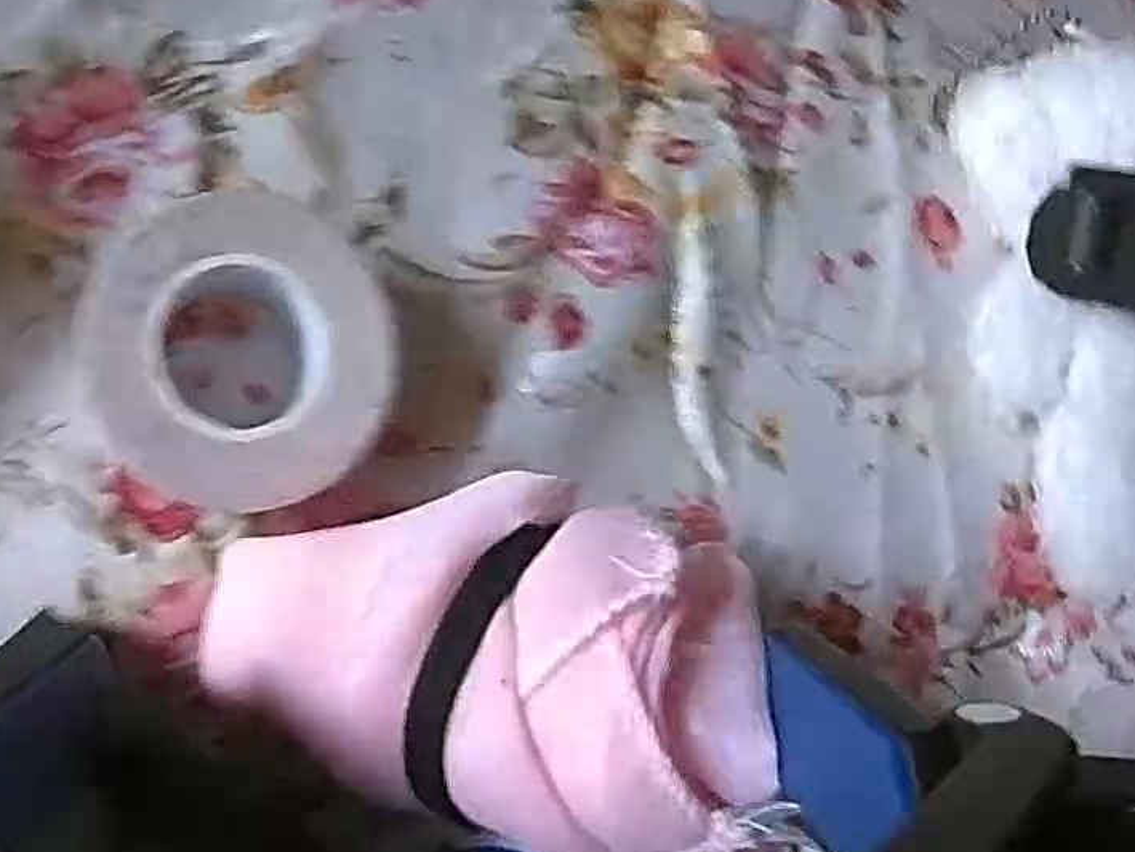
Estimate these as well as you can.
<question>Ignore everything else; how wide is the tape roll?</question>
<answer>About 4.6 cm, judging by the image.</answer>
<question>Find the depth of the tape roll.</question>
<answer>Looks like 18.6 cm.</answer>
